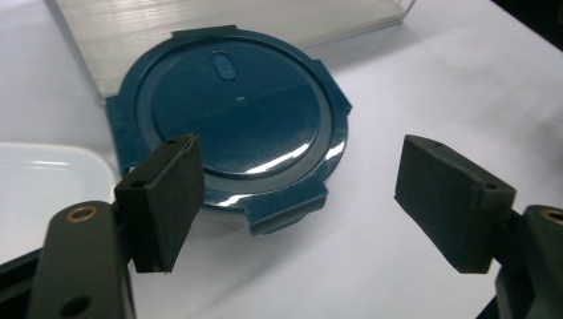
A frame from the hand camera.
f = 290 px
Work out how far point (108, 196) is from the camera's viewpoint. around 20.3 cm
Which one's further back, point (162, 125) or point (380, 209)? point (380, 209)
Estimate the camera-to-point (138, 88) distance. around 17.6 cm
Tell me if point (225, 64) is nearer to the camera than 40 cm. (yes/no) yes
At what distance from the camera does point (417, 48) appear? around 38.4 cm
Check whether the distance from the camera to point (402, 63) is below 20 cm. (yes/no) no
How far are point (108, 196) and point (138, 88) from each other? around 8.2 cm
